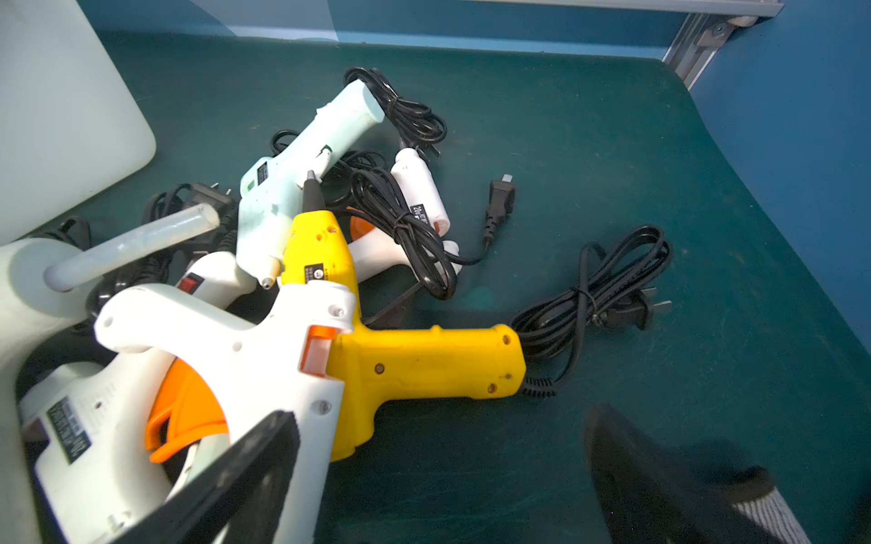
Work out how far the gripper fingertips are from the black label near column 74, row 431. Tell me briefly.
approx 14.5 centimeters
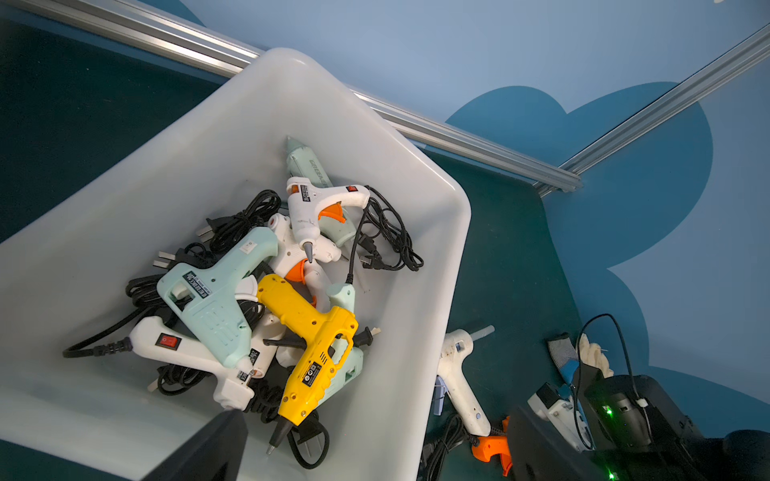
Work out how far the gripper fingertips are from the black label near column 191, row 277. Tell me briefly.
approx 22.0 centimeters
